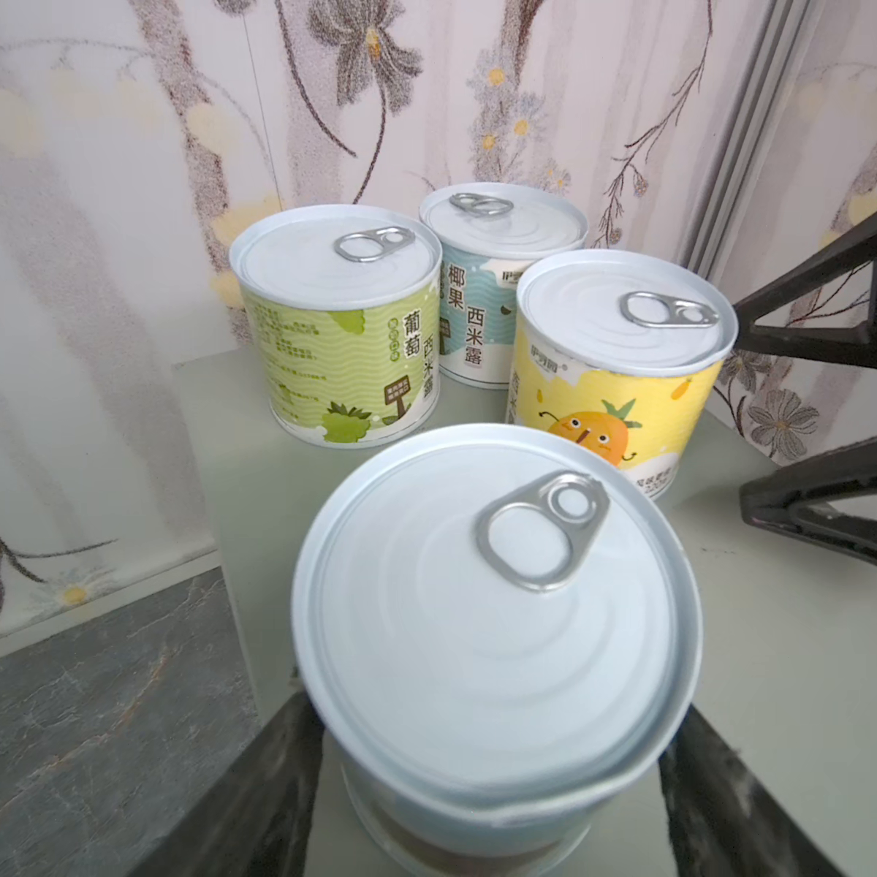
What planar move lines the claw up with the green can located at (334, 266), no forward motion? Answer in a sentence.
Answer:
That's 5.3 centimetres left and 5.9 centimetres up.
how to center the jaws on the yellow can located at (626, 330)? left or right, up or down, how much
Answer in a sentence.
Answer:
Correction is 4.8 centimetres right and 4.3 centimetres up.
